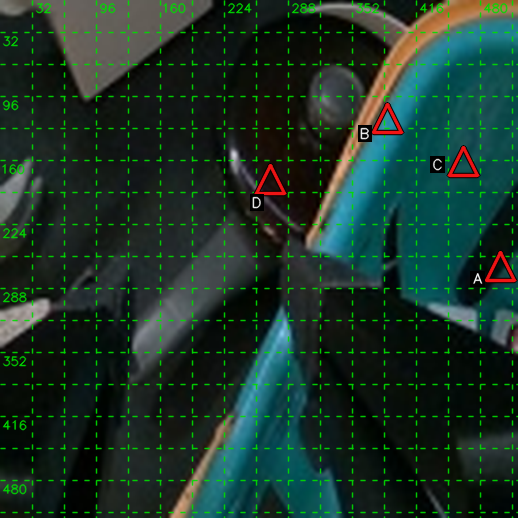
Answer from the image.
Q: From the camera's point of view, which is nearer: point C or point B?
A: The nearer one is point B.
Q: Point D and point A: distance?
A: About 0.115 m.
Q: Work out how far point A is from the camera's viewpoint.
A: 0.305 m.
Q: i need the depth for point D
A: About 0.307 m.
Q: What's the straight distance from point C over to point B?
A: About 0.065 m.
